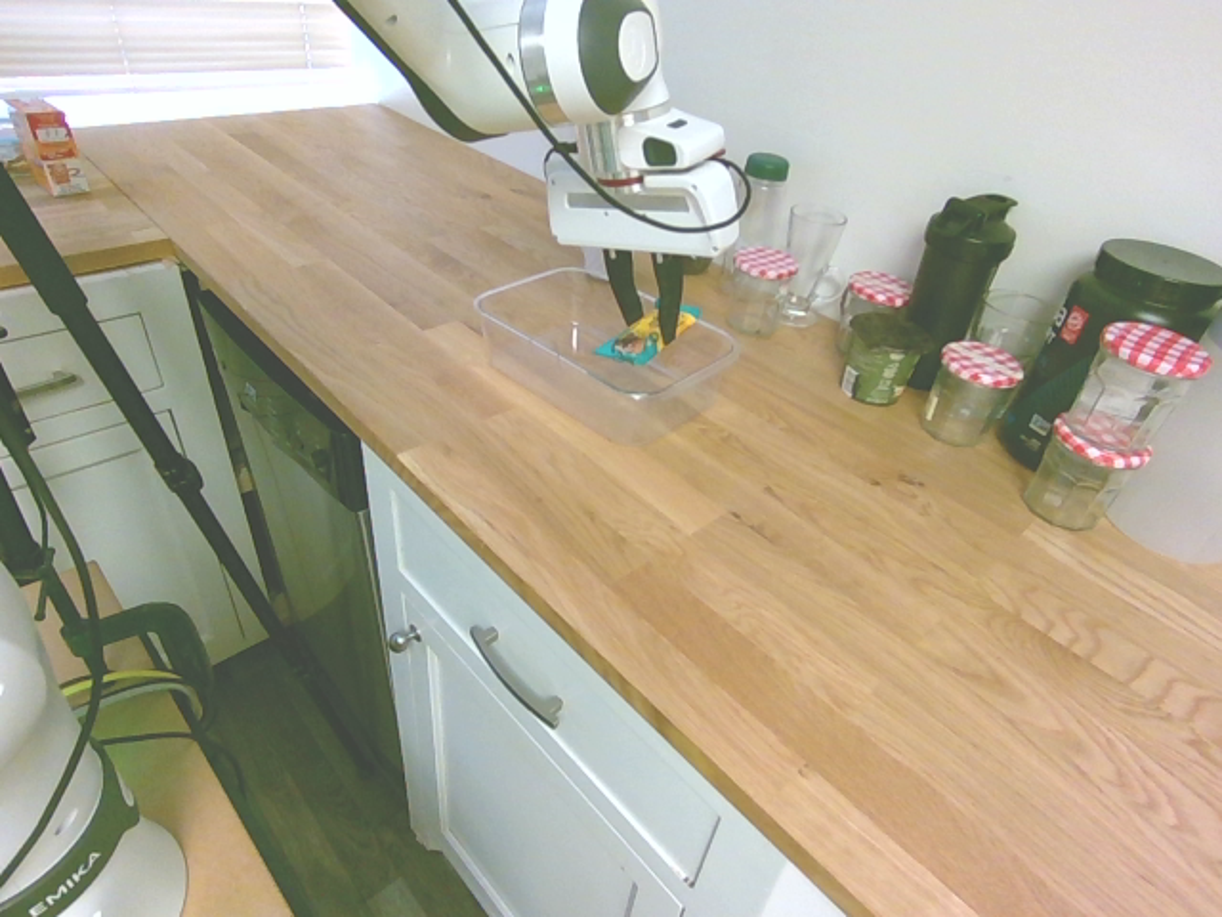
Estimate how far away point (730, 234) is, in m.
0.65
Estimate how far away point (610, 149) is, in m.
0.63
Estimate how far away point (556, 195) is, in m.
0.72
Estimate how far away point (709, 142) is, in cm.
61.5
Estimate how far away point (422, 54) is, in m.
0.52
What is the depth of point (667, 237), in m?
0.67
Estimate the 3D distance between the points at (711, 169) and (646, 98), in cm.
7.8
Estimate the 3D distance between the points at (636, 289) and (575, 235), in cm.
8.1
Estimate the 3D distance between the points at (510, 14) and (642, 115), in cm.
13.8
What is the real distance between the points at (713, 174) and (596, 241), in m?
0.14
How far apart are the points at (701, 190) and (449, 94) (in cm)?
21.2
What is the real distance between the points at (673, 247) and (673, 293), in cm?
5.9
